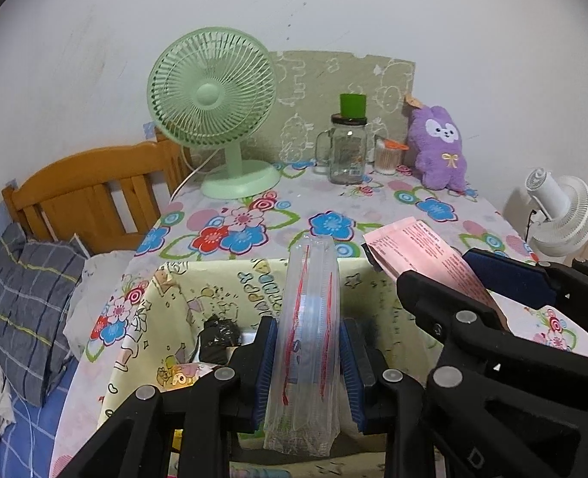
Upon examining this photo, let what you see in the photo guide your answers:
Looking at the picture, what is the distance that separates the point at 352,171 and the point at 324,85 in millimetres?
227

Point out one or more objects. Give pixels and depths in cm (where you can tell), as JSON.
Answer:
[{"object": "plaid pillow", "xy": [24, 300]}, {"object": "white fan", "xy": [560, 214]}, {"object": "purple plush bunny", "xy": [440, 150], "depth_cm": 49.4}, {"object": "green lid", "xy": [353, 106], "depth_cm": 44.5}, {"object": "pink packet", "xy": [423, 253], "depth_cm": 12.5}, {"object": "yellow fabric storage box", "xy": [165, 313], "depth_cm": 19.1}]

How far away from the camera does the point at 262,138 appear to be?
614 mm

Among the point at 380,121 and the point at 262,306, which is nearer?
the point at 262,306

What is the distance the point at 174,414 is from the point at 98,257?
0.668m

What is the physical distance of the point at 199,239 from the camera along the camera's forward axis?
397 mm

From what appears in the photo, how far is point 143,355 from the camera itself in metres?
0.149

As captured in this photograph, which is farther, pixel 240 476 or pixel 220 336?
pixel 220 336

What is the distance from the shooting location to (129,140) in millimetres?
581

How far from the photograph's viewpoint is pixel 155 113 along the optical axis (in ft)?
1.191

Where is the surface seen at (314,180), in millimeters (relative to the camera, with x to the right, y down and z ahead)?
(44, -124, 553)

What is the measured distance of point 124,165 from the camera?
0.594 metres

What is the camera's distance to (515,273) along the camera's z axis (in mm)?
88

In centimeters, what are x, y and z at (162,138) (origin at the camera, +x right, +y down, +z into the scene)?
(-32.0, -25.0, 55.6)

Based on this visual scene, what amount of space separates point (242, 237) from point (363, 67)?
47.4 cm

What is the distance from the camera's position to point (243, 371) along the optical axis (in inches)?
3.04

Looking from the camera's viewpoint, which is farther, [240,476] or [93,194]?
[93,194]

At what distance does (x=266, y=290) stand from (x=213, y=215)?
282 millimetres
